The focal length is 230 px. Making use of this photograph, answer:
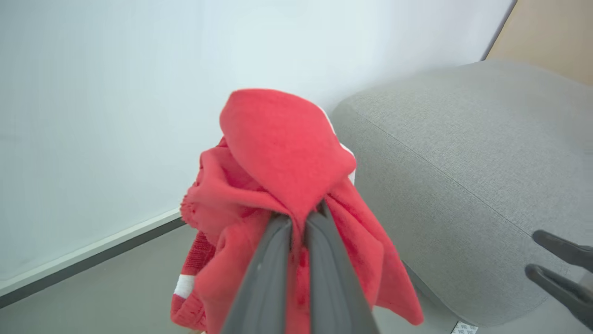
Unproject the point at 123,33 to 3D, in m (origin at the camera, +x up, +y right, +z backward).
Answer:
(0.184, -0.247, -0.316)

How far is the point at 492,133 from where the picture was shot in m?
0.436

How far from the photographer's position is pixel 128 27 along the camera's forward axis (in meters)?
0.315

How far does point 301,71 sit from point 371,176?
0.303 metres

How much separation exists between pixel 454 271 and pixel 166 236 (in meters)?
0.648

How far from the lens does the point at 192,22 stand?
1.184 ft

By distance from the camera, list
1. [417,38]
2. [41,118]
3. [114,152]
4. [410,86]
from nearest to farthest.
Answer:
[41,118] → [114,152] → [410,86] → [417,38]

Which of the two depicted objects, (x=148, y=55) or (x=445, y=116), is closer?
(x=148, y=55)

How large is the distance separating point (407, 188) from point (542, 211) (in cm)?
20.1

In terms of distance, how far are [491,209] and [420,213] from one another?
0.357ft

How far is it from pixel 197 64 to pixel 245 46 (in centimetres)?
10.0

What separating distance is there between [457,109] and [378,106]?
173 millimetres

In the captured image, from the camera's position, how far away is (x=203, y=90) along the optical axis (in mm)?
438

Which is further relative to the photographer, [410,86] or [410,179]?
[410,86]

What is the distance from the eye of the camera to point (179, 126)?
452mm

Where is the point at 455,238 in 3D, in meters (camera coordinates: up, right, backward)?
(-0.136, 0.280, -0.387)

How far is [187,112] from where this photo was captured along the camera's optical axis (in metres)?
0.445

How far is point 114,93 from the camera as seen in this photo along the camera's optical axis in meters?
0.352

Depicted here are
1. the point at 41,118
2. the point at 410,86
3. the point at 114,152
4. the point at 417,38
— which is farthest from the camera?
the point at 417,38

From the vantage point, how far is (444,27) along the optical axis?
2.724 ft

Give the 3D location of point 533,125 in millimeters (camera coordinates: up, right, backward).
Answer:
(74, 507, -456)

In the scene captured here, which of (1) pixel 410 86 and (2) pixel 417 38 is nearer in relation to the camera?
(1) pixel 410 86

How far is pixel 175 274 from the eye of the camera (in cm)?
51.9
